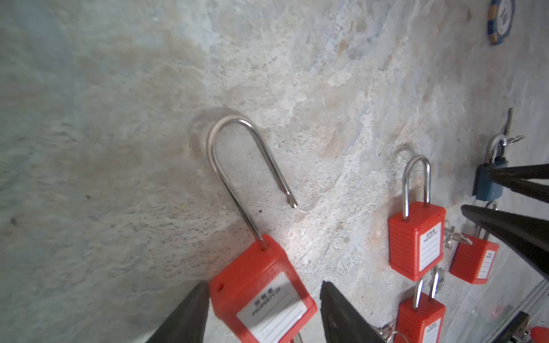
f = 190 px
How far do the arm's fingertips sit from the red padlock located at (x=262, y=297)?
1.2 cm
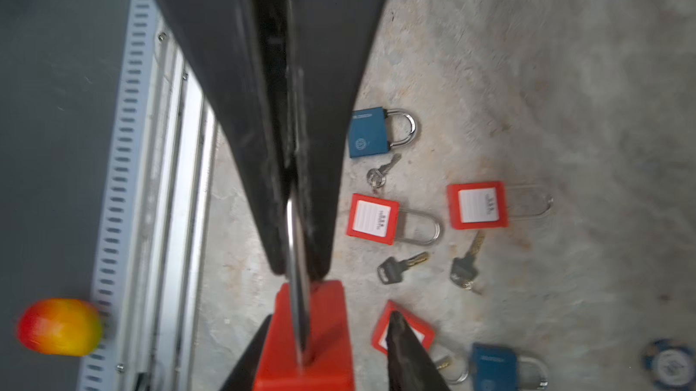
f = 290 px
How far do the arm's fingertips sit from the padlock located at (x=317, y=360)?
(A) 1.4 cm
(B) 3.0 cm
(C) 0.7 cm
(B)
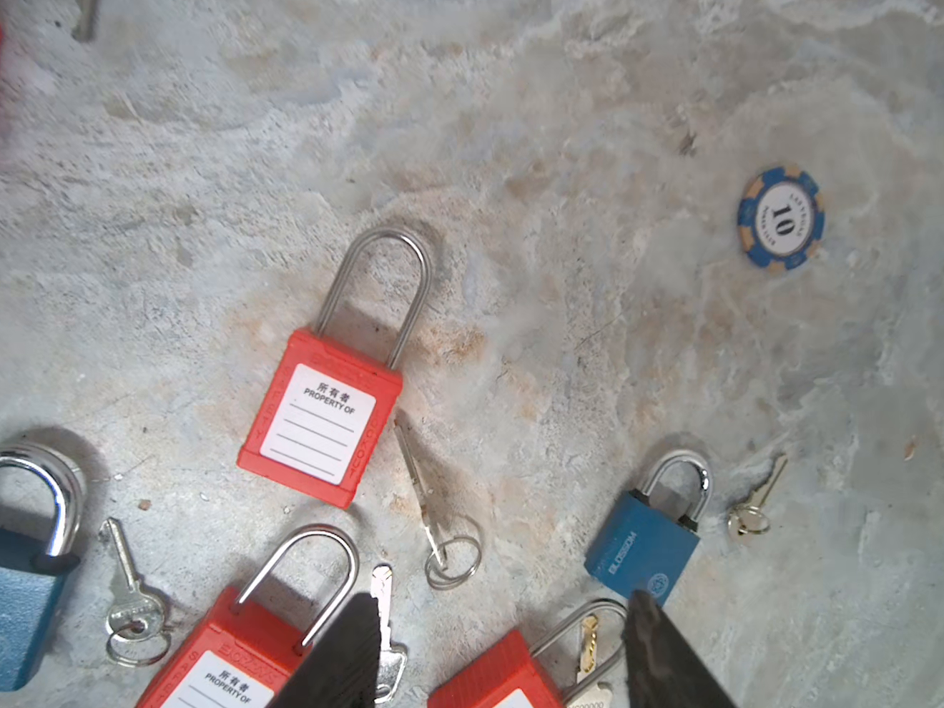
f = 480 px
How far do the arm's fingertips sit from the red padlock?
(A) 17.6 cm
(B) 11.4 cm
(B)
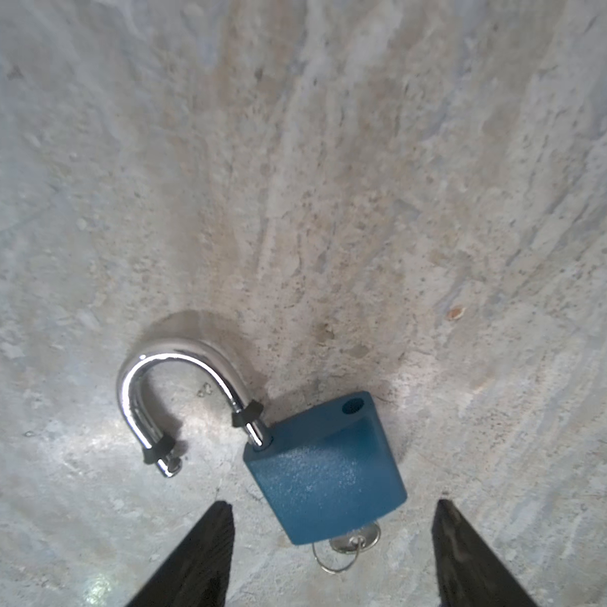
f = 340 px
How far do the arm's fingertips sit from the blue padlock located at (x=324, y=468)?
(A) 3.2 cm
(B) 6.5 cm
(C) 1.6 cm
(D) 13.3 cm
(C)
